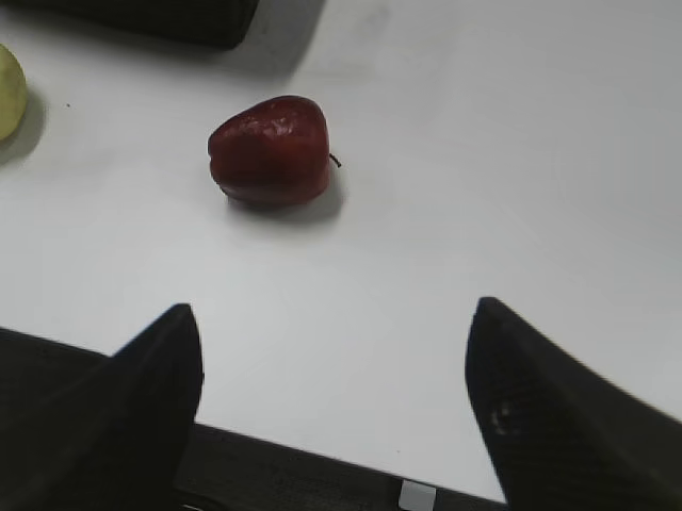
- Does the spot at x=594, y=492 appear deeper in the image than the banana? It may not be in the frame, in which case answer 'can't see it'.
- can't see it
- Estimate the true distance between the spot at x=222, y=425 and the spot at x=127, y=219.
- 6.1in
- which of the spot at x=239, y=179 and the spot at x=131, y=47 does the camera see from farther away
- the spot at x=131, y=47
